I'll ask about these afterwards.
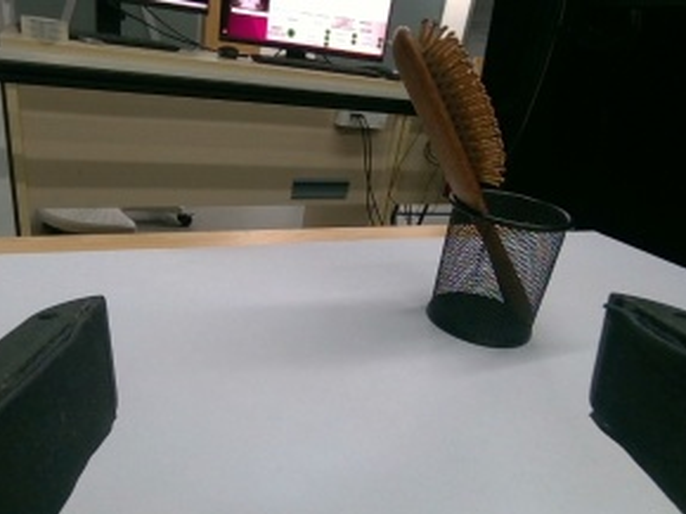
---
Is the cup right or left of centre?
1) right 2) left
1
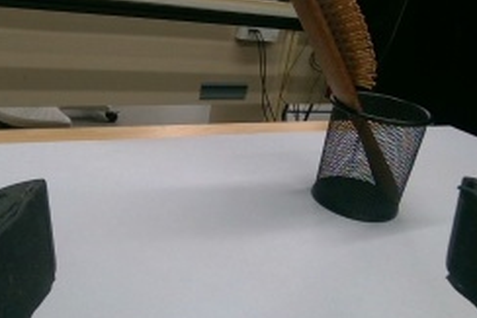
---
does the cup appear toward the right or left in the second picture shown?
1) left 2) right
2
